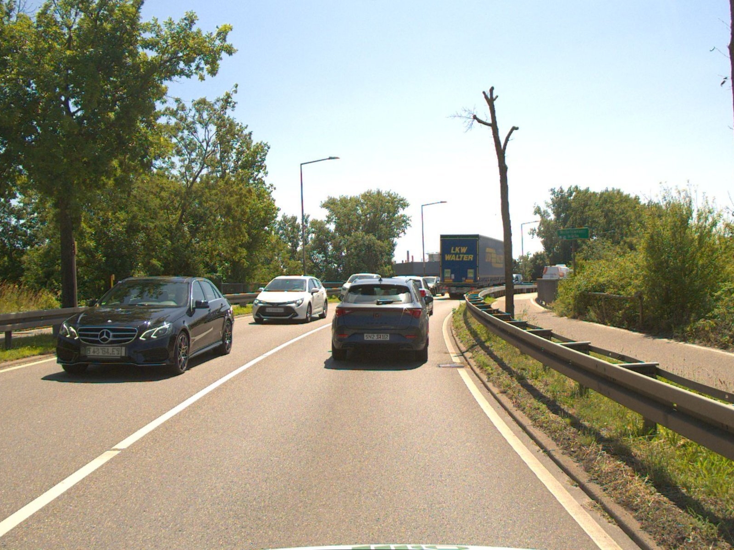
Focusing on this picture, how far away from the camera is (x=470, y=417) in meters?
7.98

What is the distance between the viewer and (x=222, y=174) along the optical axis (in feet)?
132

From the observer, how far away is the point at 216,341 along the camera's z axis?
14488 mm

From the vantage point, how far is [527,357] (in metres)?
11.3

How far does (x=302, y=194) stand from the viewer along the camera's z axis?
4840 cm

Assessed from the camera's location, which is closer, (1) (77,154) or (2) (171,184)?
(1) (77,154)

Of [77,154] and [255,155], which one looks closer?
[77,154]

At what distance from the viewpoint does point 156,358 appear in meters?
11.3

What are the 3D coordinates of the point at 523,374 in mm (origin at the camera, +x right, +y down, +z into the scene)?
(2076, 1260, 9819)

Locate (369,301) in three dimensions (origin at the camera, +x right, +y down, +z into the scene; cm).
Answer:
(4, 43, 1244)

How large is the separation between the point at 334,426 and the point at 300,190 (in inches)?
1632

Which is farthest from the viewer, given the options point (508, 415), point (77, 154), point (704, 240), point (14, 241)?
point (14, 241)

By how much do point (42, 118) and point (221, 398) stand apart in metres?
10.1

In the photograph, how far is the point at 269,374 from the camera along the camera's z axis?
38.1ft

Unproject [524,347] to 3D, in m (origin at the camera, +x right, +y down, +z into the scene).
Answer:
(2.18, 0.95, 10.24)

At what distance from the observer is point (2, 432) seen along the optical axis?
7.18 metres

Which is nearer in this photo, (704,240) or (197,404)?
(197,404)

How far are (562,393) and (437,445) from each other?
2289 millimetres

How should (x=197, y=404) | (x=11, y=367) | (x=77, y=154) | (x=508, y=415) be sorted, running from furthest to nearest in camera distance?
(x=77, y=154) > (x=11, y=367) > (x=197, y=404) > (x=508, y=415)

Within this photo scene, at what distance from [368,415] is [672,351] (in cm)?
648

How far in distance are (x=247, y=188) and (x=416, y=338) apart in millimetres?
22520

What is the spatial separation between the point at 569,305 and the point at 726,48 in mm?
16936

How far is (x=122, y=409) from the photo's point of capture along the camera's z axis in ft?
27.6
